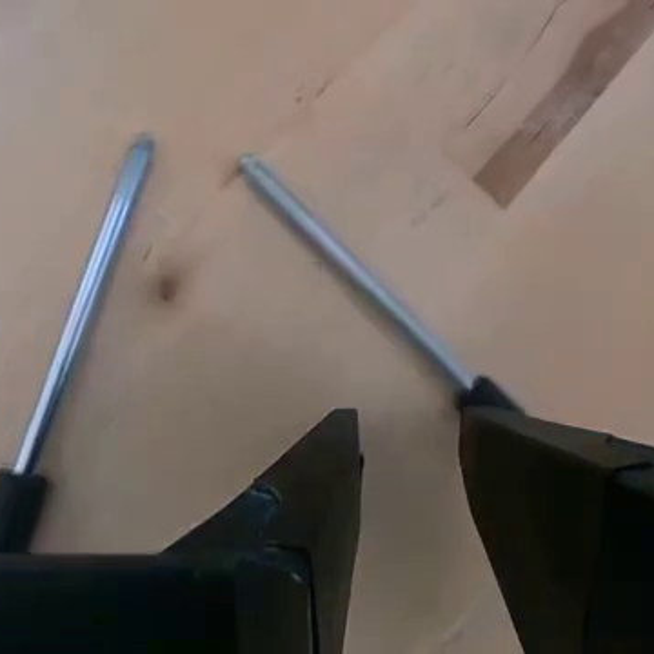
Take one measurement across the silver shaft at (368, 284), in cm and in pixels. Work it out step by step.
Actual size ~ 6.1 cm
Endpoints: (241, 158), (471, 387)
Size in the image = sqrt((471 - 241)**2 + (387 - 158)**2) = 325 px
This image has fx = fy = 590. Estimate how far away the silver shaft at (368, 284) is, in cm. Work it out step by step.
Distance from the camera = focal length * actual size / size in the image = 590 * 6.1 / 325 = 11.1 cm
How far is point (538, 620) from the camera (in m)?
0.071
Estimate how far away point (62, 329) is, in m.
0.099
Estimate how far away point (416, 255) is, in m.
0.115
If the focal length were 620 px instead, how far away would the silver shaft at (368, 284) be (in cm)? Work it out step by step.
Distance from the camera = focal length * actual size / size in the image = 620 * 6.1 / 325 = 11.6 cm
